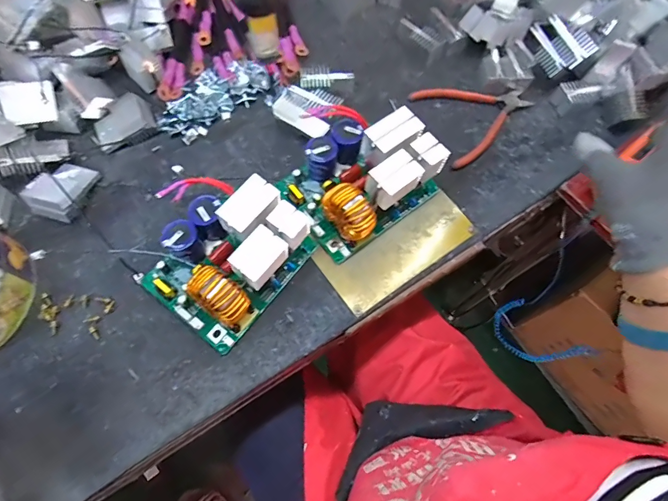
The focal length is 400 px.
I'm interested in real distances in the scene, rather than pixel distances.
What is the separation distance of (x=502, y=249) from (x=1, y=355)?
95.5 cm

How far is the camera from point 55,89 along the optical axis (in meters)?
0.455

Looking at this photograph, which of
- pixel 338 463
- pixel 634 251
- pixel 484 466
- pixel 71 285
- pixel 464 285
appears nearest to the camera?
pixel 484 466

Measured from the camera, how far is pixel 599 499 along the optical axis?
230mm

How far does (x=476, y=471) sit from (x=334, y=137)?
334 mm

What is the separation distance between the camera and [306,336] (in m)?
0.399

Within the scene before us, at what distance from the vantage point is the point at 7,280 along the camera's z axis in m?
0.368

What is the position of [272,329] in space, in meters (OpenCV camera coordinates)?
(-0.063, 0.081, 0.401)

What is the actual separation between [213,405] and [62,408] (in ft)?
0.466

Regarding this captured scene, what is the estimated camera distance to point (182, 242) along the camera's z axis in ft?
1.255

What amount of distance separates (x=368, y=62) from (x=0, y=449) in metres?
0.597

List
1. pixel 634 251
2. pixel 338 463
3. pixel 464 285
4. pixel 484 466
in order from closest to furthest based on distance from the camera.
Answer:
pixel 484 466, pixel 634 251, pixel 338 463, pixel 464 285

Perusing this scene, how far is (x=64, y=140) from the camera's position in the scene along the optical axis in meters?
0.472

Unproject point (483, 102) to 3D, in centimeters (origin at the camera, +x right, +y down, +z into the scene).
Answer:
(18.8, -18.7, 51.0)

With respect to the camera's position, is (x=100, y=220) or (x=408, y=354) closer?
(x=100, y=220)

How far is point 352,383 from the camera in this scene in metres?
0.590

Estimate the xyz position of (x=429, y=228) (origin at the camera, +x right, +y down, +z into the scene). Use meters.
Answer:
(0.105, -0.024, 0.445)

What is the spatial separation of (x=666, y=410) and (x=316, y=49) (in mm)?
574

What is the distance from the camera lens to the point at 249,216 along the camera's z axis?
370 mm

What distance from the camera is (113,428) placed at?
35.2 cm

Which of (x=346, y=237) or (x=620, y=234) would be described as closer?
(x=620, y=234)

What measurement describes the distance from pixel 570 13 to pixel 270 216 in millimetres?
480

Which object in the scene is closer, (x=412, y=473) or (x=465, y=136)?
(x=412, y=473)
